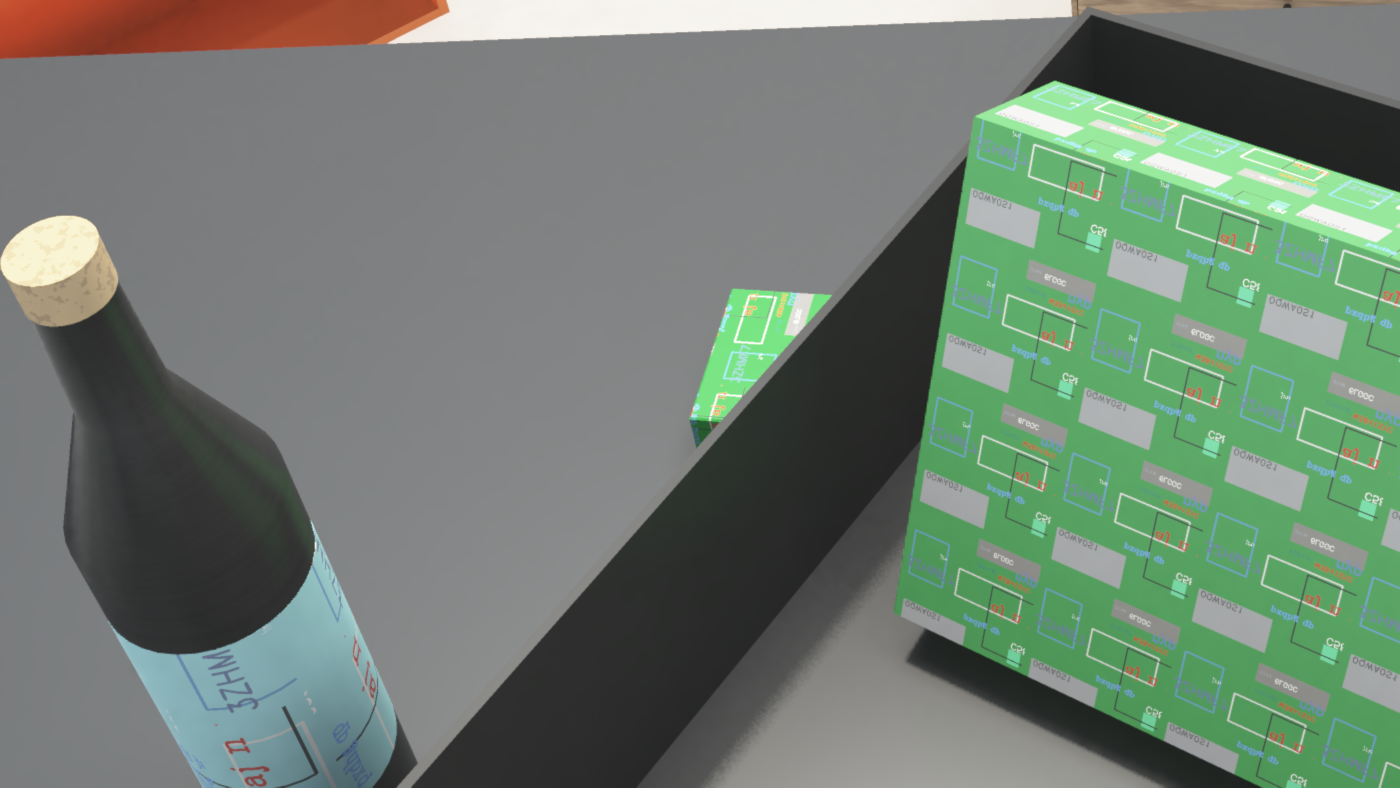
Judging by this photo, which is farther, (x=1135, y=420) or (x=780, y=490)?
(x=780, y=490)

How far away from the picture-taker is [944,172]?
926mm

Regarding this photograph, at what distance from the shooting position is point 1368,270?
73.8 centimetres

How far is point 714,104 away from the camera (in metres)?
1.17

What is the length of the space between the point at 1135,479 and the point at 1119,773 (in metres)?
0.12

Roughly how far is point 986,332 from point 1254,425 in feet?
0.34

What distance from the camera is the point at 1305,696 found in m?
0.80

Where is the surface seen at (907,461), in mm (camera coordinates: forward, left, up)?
(982, -87, -28)

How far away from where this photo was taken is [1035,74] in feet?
3.14

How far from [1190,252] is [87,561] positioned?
37.4 cm

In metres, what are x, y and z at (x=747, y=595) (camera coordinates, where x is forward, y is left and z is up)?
(0.912, -0.018, -0.078)

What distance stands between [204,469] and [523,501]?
27.1cm

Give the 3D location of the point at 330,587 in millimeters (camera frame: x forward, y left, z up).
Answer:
(819, 129, -67)

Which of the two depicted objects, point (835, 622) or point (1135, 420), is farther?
point (835, 622)

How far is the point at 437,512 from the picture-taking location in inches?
39.82

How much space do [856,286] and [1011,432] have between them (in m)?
0.09

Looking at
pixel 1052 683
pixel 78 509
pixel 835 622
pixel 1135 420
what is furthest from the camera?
pixel 835 622

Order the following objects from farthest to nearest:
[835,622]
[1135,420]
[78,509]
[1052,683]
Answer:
[835,622]
[1052,683]
[1135,420]
[78,509]

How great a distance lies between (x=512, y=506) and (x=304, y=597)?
0.710 feet

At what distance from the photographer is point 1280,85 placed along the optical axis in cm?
93.8

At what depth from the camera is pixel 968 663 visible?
0.91 metres

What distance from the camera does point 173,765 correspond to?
94.2 cm
